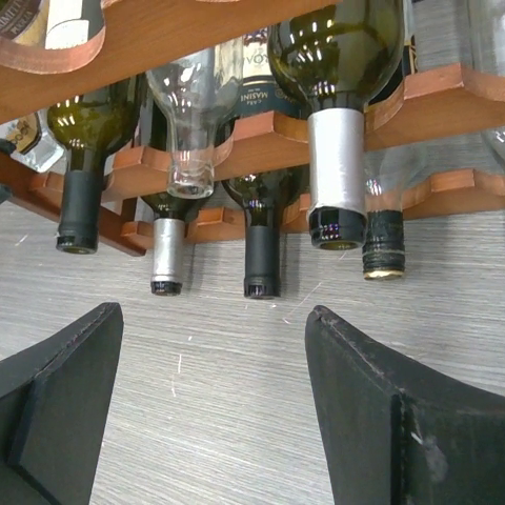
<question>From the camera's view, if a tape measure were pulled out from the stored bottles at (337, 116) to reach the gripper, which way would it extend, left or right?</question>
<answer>Left.</answer>
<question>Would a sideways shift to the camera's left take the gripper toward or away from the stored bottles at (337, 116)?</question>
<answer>Away from.</answer>
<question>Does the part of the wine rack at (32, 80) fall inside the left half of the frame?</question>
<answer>Yes.</answer>
